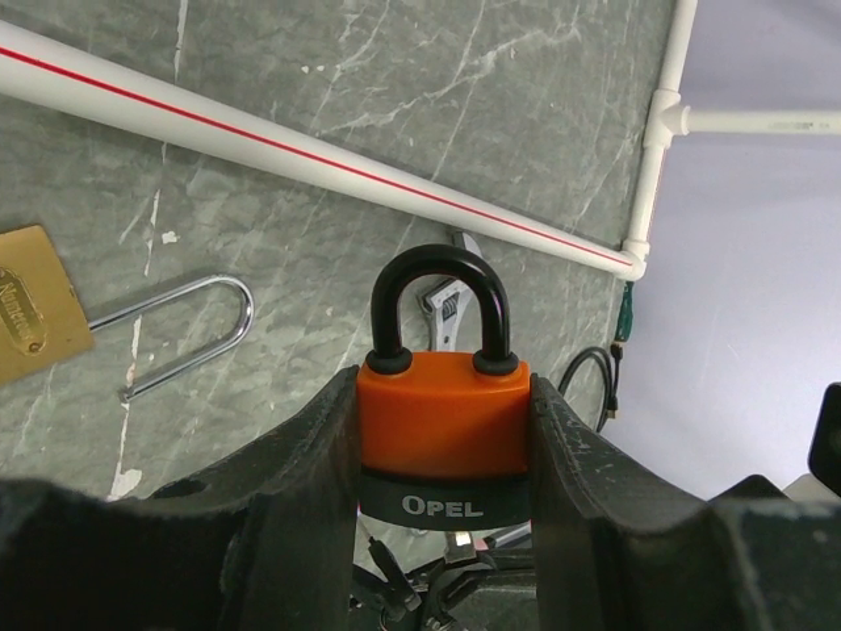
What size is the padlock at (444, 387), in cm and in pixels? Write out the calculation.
Real size ≈ 6.8 cm
Edges: (444, 245), (444, 530)
Size in pixels = 530 − 245 = 285 px
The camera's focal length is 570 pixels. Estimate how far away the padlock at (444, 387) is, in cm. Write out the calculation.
Distance from the camera = focal length × real size / size in pixels = 570 × 6.8 / 285 = 13.6 cm
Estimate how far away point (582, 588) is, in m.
0.075
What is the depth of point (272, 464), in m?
0.087
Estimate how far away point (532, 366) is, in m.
0.598
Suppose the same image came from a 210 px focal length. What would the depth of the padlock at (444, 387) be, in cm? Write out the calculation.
Distance from the camera = focal length × real size / size in pixels = 210 × 6.8 / 285 = 5.0 cm
